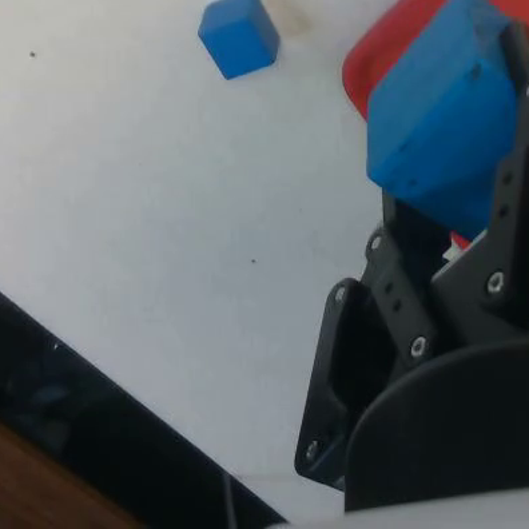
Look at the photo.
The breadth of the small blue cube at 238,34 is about 1.4 in.
